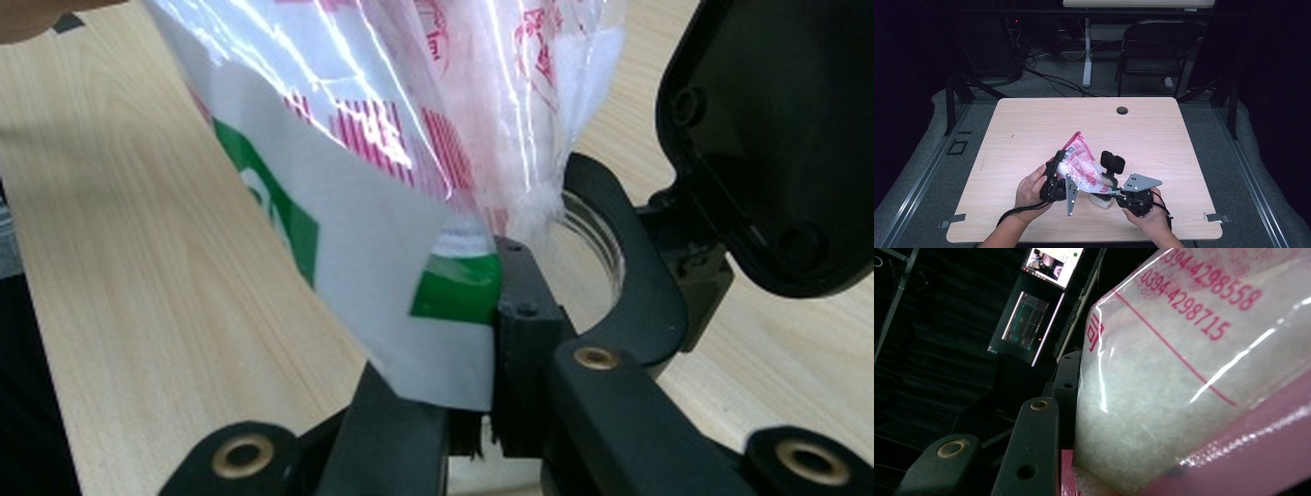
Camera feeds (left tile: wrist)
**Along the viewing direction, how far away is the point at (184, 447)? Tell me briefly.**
Looks like 17.9 cm.

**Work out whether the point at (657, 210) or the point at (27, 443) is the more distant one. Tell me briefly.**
The point at (27, 443) is further away.

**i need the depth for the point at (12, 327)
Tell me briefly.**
The point at (12, 327) sits about 29.6 cm away.

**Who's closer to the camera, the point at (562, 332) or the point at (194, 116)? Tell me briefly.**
That would be the point at (562, 332).

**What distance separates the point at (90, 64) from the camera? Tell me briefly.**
Approximately 35.4 cm.

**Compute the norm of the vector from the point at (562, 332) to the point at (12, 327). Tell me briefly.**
Roughly 34.8 cm in a straight line.

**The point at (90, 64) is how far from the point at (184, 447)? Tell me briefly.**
Somewhere around 30.9 cm.

